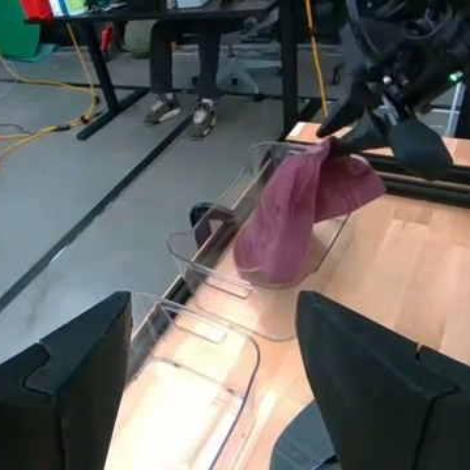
The Euclidean distance from the gripper fingertips to the maroon fabric located at x=321, y=187 is 16 inches.
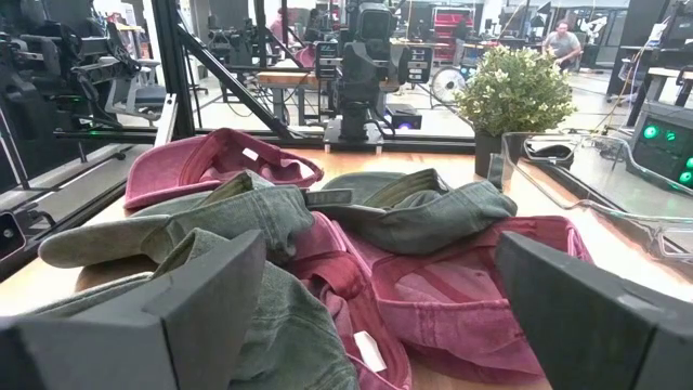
The Euclidean distance from the gripper fingertips to the maroon cap located at x=466, y=317 is 7 inches.
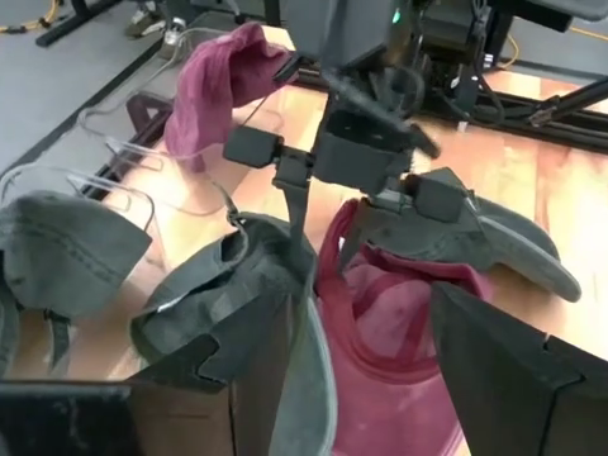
The Euclidean distance from the gripper fingertips to the maroon fabric located at x=248, y=56 is 17 inches.
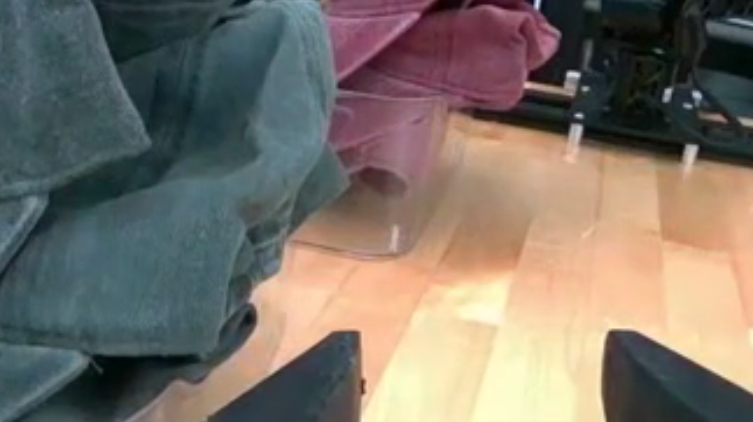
The Euclidean distance from the gripper fingertips to the hat located at x=10, y=110 is 6 inches.
